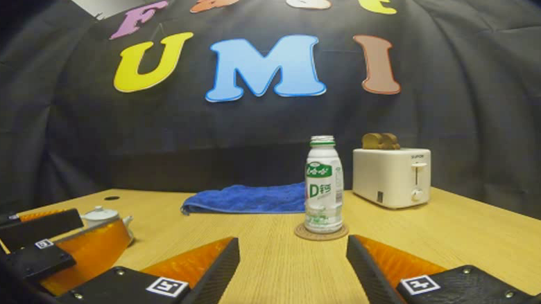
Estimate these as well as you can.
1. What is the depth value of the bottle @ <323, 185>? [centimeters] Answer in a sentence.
It's roughly 32.8 centimetres from the lens.
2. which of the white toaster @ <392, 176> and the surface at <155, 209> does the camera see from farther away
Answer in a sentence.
The surface at <155, 209> sits farther back.
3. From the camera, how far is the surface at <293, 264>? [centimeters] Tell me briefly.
Approximately 24.4 centimetres.
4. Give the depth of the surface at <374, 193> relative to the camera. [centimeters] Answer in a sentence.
I'd estimate 47.2 centimetres.
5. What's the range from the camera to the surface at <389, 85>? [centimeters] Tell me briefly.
Roughly 59.9 centimetres.
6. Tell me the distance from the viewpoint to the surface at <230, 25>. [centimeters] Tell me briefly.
60.3 centimetres.
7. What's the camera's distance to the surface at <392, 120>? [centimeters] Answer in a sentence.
The camera is 61.2 centimetres from the surface at <392, 120>.
